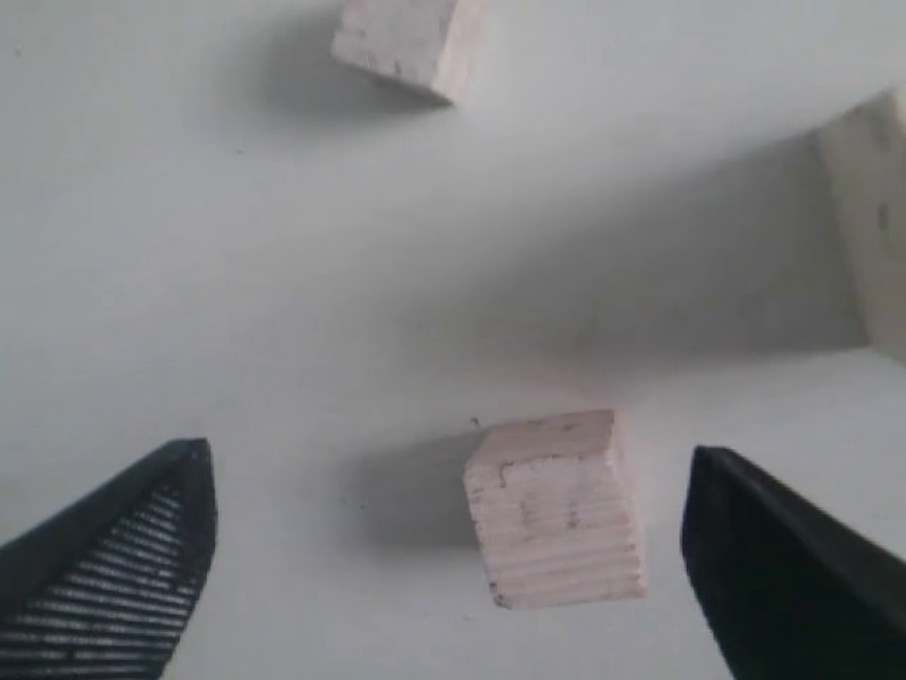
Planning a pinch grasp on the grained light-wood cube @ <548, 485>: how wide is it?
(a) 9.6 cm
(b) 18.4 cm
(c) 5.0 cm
c
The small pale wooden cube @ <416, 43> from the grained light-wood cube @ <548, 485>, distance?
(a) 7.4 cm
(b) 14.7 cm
b
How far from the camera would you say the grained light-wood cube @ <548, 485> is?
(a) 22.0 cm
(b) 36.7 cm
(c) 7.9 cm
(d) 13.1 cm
a
